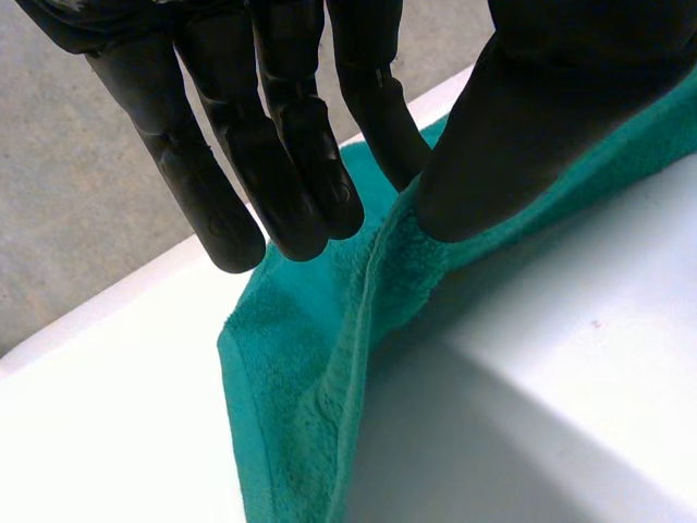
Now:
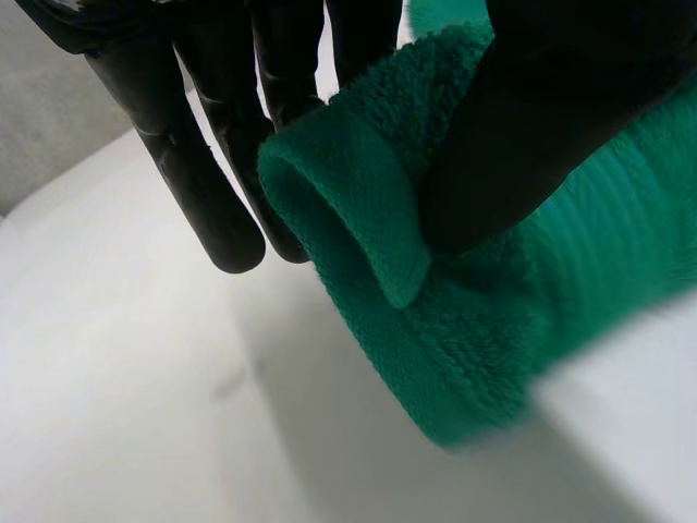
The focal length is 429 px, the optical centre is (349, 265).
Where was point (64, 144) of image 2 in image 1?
[65, 289]
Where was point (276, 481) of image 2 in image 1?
out of view
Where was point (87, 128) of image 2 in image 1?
[88, 274]
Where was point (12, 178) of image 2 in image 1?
[12, 323]
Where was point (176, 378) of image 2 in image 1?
out of view
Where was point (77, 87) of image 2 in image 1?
[83, 239]
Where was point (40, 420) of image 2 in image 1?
out of view
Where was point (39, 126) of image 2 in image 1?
[44, 275]
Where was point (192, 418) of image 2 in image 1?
out of view
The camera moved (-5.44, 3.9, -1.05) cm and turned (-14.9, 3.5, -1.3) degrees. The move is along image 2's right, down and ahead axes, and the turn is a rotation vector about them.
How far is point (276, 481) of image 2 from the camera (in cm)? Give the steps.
Same point in image 1: out of view, so can't triangulate
Estimated depth ≈ 15.7 cm
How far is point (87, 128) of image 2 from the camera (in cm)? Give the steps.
Same point in image 1: (88, 274)
Lens distortion: small
Corrected for the turn = (88, 274) rotated by (14.9, -3.5, 1.3) degrees = (43, 152)
Parallax in x = 43 - 87 = -44 px
Pixels from centre = 43 - 349 = -306 px
Depth = (focal length × move right - pixels from centre × move ahead) / parallax = (429 × (-5.44) - (-306) × (-1.05)) / (-44) = (-2333.76 - 321.3) / (-44) = -2655.06 / (-44) = 60.3 cm
